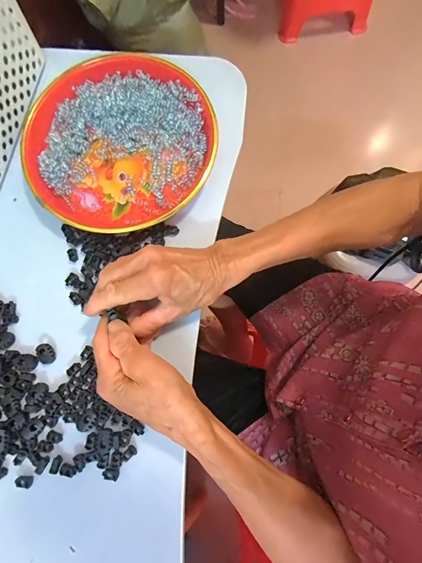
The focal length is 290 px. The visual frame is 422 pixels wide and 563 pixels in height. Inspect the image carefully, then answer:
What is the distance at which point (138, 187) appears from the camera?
34.6 centimetres

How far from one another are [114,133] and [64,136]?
0.058m

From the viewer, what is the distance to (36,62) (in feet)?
1.219

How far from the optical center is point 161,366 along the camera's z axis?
0.249 m

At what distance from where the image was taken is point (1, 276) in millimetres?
339

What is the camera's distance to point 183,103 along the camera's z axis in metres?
0.352

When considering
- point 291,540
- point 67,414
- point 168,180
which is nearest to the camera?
point 291,540

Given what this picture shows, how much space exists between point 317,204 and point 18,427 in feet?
1.235

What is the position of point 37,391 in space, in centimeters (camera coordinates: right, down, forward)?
(-17.9, 11.4, 30.4)

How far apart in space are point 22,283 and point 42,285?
2.5cm

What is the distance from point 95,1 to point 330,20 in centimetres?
103.3

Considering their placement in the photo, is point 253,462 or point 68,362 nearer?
point 253,462

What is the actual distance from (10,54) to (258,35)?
1.530 m

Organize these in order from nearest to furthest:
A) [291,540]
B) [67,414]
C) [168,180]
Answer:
[291,540]
[67,414]
[168,180]

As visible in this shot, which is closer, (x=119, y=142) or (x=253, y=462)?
(x=253, y=462)

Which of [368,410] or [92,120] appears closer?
[368,410]

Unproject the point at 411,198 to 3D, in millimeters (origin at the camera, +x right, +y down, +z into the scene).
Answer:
(193, -80, 283)

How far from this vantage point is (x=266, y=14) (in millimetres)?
1454

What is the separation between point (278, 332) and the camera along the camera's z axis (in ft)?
1.509

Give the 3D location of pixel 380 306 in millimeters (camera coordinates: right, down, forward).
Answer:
(222, 33, 386)

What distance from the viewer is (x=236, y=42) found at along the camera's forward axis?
1.453 meters

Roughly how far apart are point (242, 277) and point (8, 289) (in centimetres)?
26.6

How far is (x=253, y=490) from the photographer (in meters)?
0.253
